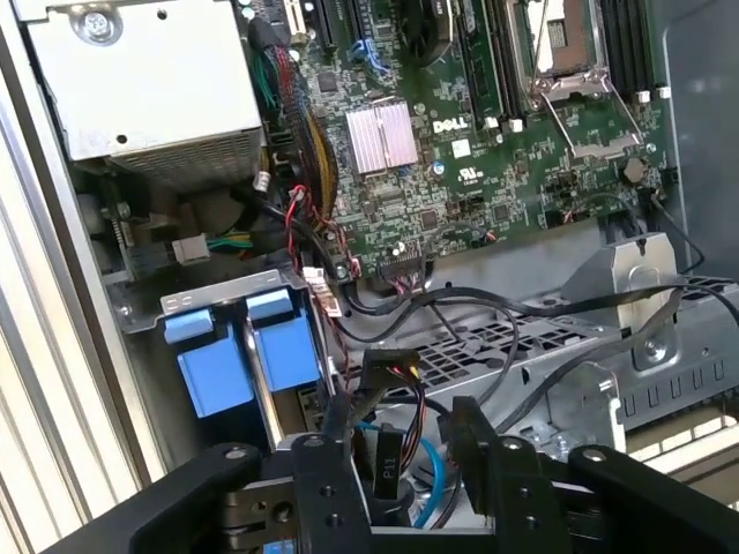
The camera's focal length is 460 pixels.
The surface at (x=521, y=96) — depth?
Approximately 0.336 m

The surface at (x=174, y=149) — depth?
Approximately 0.160 m

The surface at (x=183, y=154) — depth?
Approximately 0.172 m

